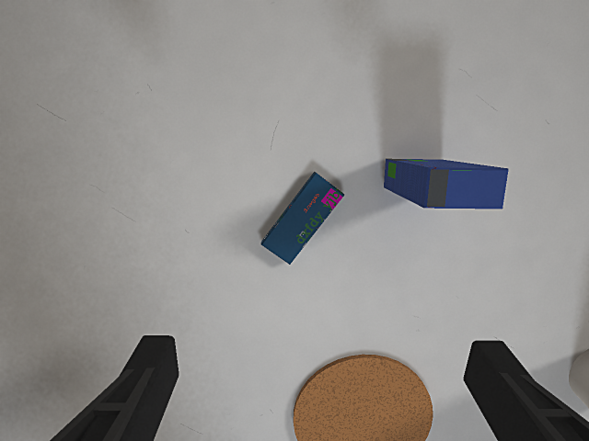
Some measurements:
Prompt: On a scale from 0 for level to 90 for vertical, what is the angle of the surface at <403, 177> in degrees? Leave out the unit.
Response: 90

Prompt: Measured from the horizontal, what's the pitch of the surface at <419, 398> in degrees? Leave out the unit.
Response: 0

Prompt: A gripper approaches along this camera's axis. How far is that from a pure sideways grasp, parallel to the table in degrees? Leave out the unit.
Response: 77

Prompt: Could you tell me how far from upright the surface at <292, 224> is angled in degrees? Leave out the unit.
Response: 90

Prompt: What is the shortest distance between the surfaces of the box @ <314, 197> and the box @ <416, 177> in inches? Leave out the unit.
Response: 1.0

